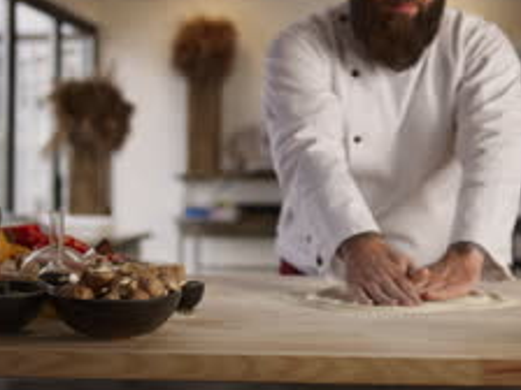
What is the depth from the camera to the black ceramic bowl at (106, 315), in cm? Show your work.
Opposite edges: (50, 302), (178, 302)
Real size across the view ≈ 15.4 cm
Size in pixels = 178 − 50 = 128 px
Focal length ≈ 910 px
Depth = focal length × real size / size in pixels = 910 × 15.4 / 128 = 109.5 cm
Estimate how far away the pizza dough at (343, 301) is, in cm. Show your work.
Opposite edges: (302, 297), (517, 304)
Real size across the view ≈ 34.3 cm
Size in pixels = √((517 − 302)² + (304 − 297)²) = 215 px
Depth = focal length × real size / size in pixels = 910 × 34.3 / 215 = 145.2 cm
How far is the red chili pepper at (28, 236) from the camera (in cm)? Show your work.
Opposite edges: (6, 238), (48, 235)
Real size across the view ≈ 7.6 cm
Size in pixels = √((48 − 6)² + (238 − 235)²) = 42 px
Depth = focal length × real size / size in pixels = 910 × 7.6 / 42 = 164.7 cm
